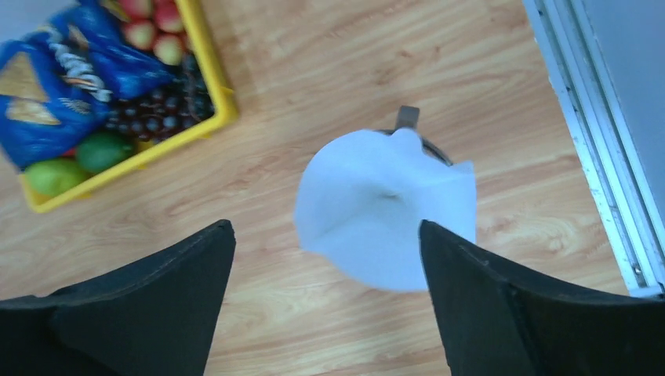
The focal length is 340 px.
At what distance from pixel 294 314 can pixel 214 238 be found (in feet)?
1.289

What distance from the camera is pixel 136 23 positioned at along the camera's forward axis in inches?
16.56

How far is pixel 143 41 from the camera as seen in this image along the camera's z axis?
42.3 centimetres

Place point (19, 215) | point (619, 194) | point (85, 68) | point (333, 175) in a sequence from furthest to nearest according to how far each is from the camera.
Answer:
1. point (19, 215)
2. point (85, 68)
3. point (619, 194)
4. point (333, 175)

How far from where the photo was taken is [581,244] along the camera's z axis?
37.9 centimetres

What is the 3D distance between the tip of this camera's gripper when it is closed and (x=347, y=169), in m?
0.067

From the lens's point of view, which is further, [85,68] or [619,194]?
[85,68]

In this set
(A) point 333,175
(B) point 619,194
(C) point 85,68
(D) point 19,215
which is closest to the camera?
(A) point 333,175

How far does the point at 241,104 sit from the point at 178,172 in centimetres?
14.7

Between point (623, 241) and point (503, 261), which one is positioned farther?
point (623, 241)

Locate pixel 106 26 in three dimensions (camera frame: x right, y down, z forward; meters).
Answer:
(-0.281, -0.202, 0.420)

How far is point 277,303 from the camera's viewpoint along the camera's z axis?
1.588 feet

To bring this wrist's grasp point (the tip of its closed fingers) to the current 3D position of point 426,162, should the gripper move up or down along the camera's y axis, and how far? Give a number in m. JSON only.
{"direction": "up", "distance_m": 0.031}

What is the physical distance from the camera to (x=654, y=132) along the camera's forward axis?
35.6cm

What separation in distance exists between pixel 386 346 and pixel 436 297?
1.197ft

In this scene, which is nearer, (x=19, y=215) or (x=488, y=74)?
(x=488, y=74)

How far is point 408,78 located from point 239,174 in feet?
0.872

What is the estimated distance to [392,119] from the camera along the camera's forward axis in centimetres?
42.5

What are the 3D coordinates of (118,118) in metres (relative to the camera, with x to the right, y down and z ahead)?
(-0.297, -0.095, 0.471)

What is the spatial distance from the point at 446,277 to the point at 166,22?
46.4 centimetres

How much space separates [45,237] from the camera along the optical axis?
23.53 inches

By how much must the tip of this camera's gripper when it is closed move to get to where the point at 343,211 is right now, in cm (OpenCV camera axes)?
(1.5, -0.2, 6.1)

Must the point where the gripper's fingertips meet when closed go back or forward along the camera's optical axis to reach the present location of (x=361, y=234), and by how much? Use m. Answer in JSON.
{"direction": "forward", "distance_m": 0.056}

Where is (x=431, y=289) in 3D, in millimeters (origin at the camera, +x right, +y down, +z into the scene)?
(40, 41, 131)

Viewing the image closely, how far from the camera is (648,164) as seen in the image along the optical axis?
0.373 metres

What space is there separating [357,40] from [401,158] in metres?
0.293

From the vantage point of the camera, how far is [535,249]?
1.283ft
